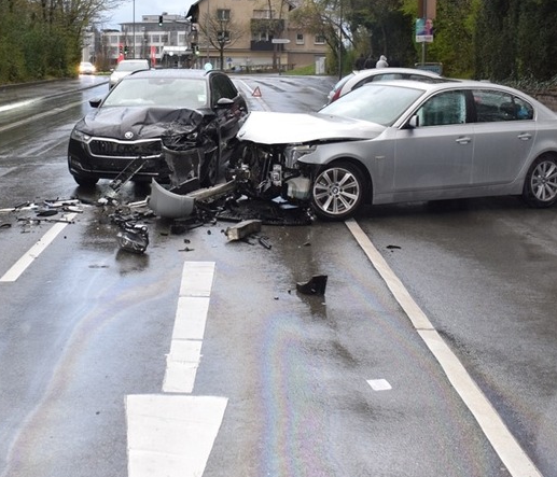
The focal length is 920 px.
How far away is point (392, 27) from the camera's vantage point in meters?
49.8

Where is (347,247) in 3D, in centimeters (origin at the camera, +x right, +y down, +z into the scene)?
(67, 8, 900)

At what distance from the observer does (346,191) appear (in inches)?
401

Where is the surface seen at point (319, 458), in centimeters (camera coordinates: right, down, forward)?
(19, 102, 427)

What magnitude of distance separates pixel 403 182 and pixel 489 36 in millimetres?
22344

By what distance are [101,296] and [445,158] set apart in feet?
16.4

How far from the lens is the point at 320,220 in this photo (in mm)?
10256

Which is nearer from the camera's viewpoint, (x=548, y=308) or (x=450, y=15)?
(x=548, y=308)

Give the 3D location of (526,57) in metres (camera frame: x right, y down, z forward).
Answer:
(7.45, -5.44, 27.76)

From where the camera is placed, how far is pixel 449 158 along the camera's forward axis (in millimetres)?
10601

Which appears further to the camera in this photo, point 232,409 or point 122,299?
point 122,299

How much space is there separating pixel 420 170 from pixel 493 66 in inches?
849

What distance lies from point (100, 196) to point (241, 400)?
7.19 meters

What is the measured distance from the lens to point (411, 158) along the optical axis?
10375 millimetres

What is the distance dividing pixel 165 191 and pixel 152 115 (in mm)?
2545

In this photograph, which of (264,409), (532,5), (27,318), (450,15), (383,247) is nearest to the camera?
(264,409)

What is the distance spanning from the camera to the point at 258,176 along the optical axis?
1044 centimetres

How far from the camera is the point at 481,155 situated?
10787mm

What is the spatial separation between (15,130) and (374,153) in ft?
43.4

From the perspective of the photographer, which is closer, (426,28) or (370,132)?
(370,132)

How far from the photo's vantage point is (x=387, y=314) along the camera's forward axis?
22.0 ft

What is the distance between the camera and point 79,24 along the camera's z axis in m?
65.1

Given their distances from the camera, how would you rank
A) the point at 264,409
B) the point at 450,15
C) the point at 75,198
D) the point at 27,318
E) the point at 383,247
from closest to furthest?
the point at 264,409 → the point at 27,318 → the point at 383,247 → the point at 75,198 → the point at 450,15
